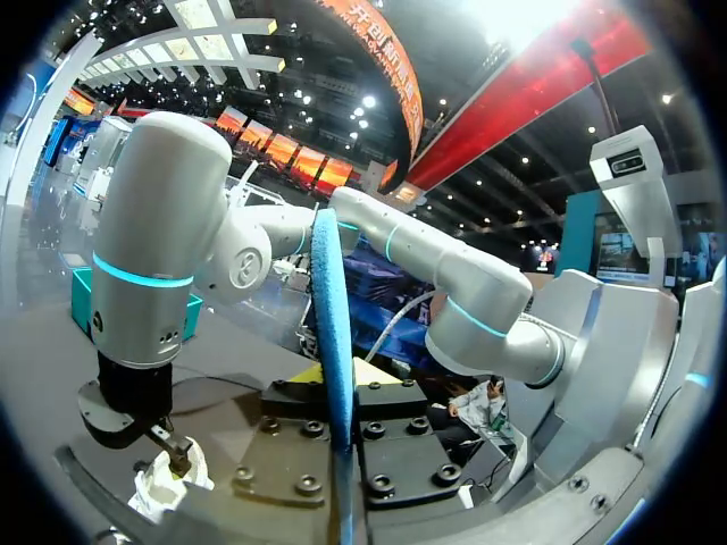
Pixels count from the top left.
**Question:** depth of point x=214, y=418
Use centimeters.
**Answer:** 40.8 cm

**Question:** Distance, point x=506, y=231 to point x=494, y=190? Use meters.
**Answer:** 1.881 m

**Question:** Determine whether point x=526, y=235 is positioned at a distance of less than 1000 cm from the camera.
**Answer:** yes

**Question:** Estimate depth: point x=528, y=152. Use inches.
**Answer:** 157.0 in

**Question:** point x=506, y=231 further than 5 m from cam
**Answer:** yes

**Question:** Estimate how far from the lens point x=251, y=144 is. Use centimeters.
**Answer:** 581.8 cm

